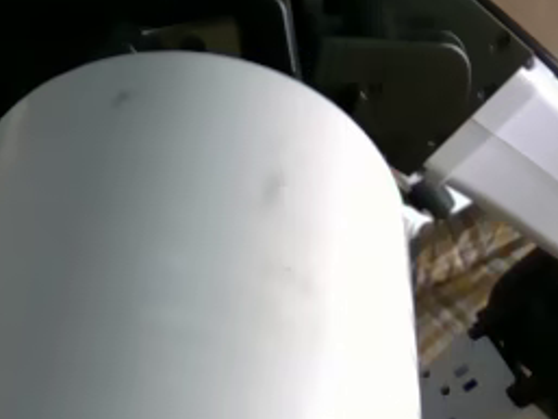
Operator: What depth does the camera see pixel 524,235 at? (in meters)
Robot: 0.315 meters
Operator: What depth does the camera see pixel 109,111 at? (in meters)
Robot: 0.089 meters
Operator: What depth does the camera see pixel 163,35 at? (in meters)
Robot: 0.139 meters
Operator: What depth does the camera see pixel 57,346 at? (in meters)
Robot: 0.068 meters
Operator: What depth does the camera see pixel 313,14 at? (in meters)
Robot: 0.213 meters
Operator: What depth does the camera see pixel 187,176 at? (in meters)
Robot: 0.081 meters
